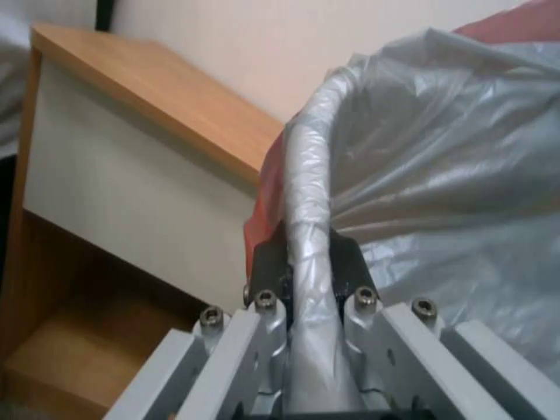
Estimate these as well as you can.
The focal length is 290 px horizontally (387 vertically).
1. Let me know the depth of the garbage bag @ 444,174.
18.2 cm
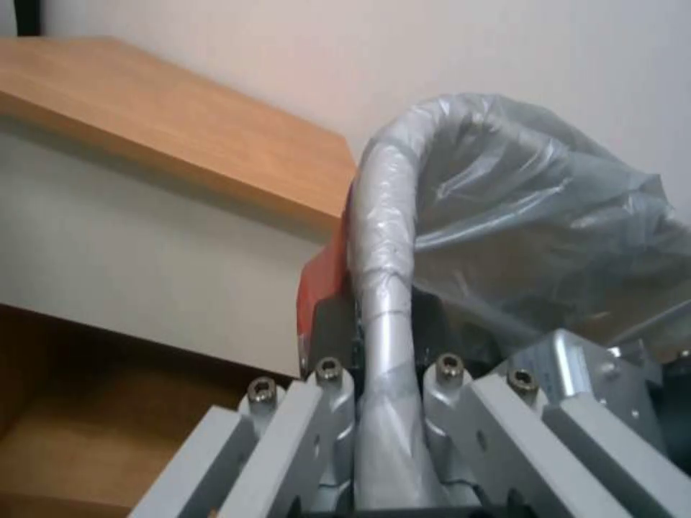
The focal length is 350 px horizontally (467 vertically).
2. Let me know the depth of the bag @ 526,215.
17.7 cm
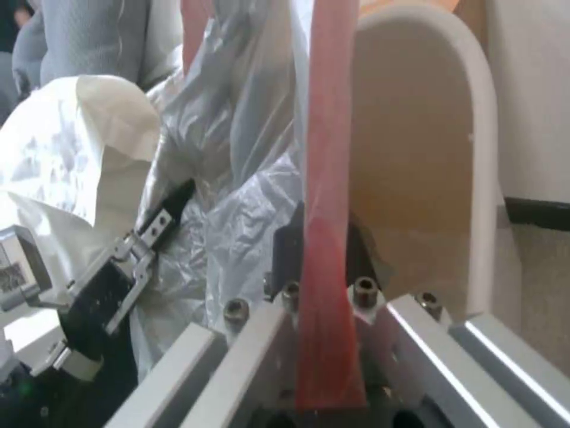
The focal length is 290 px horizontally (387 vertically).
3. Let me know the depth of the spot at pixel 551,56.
49.6 cm
